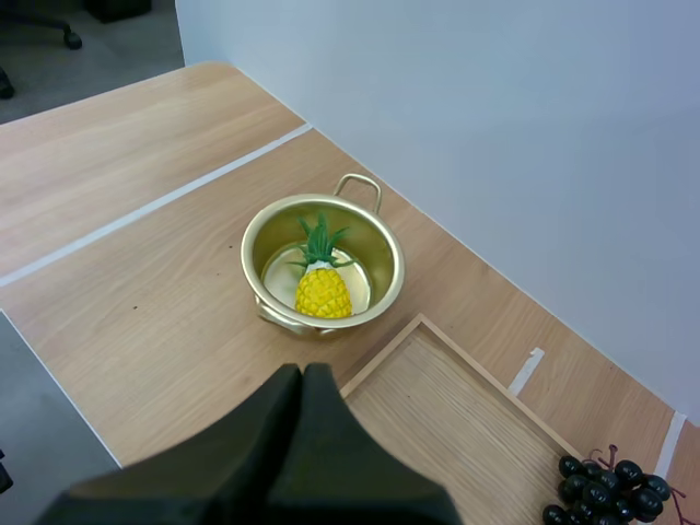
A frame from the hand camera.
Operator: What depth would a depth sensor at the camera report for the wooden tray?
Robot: Its depth is about 426 mm.
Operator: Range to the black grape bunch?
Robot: Estimated at 342 mm.
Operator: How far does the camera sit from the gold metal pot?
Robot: Around 483 mm.
